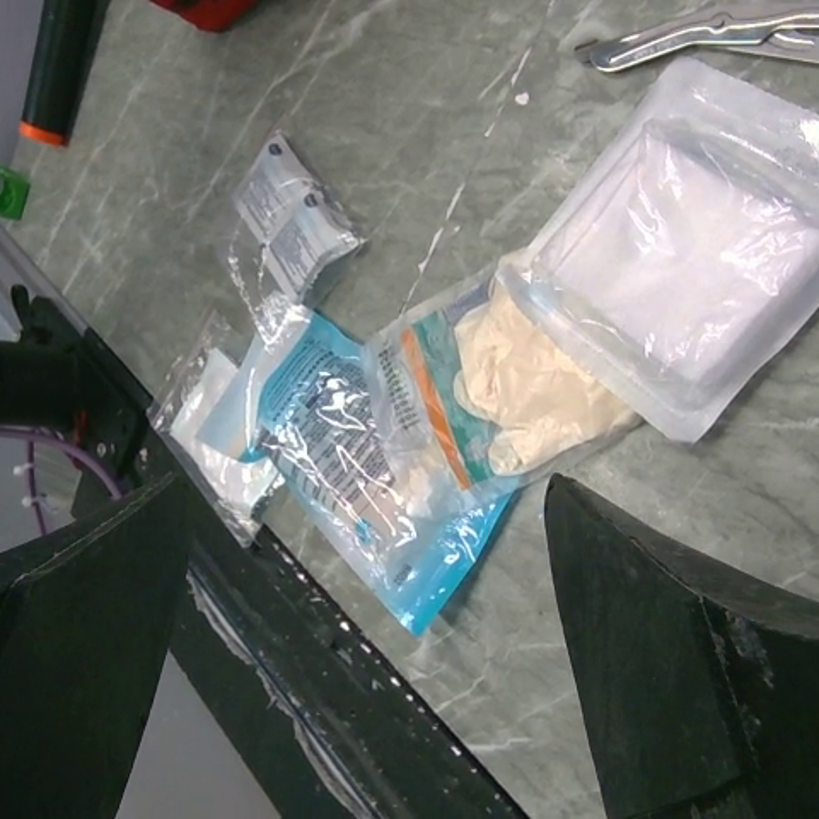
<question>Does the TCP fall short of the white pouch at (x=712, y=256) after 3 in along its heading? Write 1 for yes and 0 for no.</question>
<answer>1</answer>
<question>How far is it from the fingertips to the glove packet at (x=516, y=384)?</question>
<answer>The glove packet at (x=516, y=384) lies roughly 5.6 in from the fingertips.</answer>
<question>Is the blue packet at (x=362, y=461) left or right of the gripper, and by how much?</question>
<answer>Lining my fingers up with the blue packet at (x=362, y=461) takes a sideways move of 0.4 in to the left.</answer>
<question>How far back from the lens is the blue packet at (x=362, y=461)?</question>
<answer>Along the camera's viewing axis, the blue packet at (x=362, y=461) is 12.6 in out.</answer>
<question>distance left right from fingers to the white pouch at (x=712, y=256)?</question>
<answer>The TCP must translate sideways to align with the white pouch at (x=712, y=256), by 4.3 in to the right.</answer>
